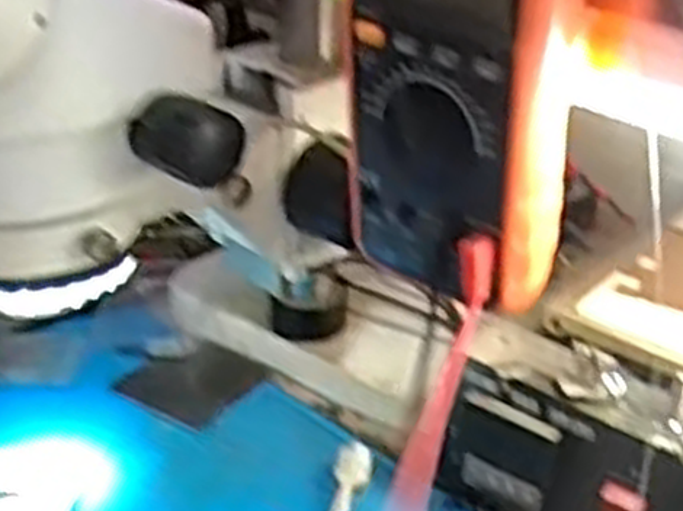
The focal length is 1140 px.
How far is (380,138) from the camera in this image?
17.57 inches

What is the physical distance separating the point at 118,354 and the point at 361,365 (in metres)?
0.137

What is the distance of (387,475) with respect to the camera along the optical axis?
0.548 m

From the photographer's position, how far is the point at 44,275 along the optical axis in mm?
457

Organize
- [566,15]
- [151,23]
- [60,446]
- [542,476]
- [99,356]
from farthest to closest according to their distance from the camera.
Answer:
[99,356] > [60,446] > [542,476] > [151,23] > [566,15]

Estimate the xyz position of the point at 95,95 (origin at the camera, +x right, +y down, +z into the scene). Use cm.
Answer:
(-8.7, -5.7, 42.3)

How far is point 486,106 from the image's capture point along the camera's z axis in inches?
15.75

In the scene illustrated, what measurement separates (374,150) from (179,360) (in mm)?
243

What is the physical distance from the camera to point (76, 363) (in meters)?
0.638

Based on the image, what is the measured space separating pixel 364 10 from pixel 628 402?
196mm

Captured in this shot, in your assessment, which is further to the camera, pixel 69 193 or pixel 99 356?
pixel 99 356

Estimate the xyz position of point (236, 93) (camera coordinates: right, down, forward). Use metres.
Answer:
(-0.050, -0.079, 0.567)

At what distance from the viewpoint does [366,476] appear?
0.545 metres

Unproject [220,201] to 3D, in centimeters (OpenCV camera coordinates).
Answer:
(-5.3, -2.4, 52.0)

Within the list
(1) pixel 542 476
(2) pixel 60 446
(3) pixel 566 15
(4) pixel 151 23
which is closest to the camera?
(3) pixel 566 15

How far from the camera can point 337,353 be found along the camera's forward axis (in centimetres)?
62.5

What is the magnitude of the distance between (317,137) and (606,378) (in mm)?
178

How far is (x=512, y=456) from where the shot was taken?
1.648 ft

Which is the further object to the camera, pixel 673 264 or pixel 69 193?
pixel 673 264

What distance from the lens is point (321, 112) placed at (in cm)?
54.1

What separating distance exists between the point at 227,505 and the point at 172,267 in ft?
0.651

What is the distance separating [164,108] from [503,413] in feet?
0.648

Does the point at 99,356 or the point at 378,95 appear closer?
the point at 378,95
